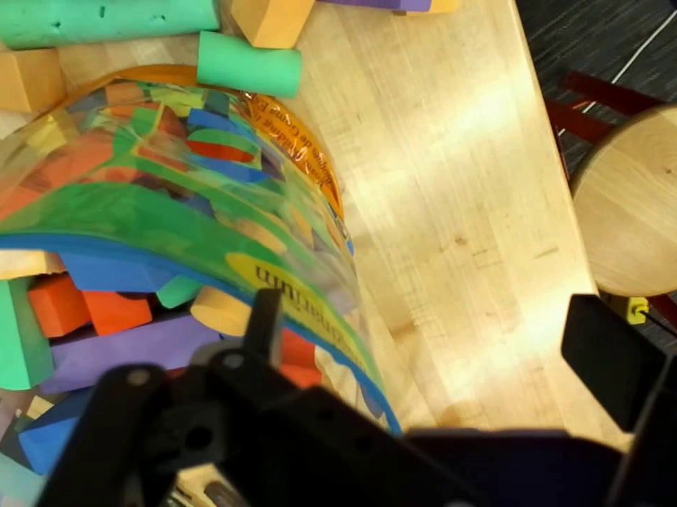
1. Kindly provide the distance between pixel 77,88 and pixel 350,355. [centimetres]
About 34.0 cm.
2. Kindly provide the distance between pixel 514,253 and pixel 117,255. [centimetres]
About 42.7 cm.
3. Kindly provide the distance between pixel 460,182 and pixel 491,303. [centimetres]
About 14.0 cm.
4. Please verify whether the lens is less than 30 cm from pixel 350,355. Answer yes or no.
Yes
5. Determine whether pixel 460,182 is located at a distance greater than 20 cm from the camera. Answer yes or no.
Yes
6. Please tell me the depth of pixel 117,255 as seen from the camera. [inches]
Roughly 6.3 in.
